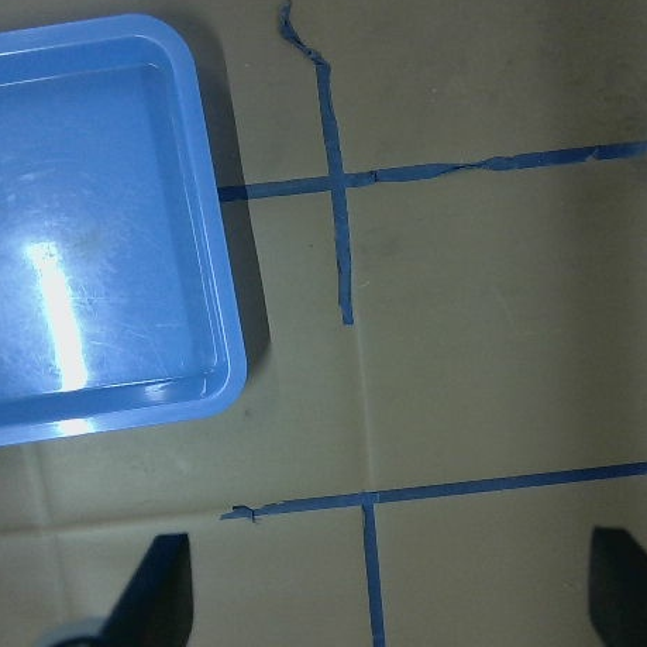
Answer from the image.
Does the hand have to go higher or lower in its camera image to point at the tray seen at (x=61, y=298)? up
How far forward along the tool axis does the tray sit relative to the gripper's fingertips? 31.2 cm
how far sideways is the tray from the tool tip left by 21.1 cm
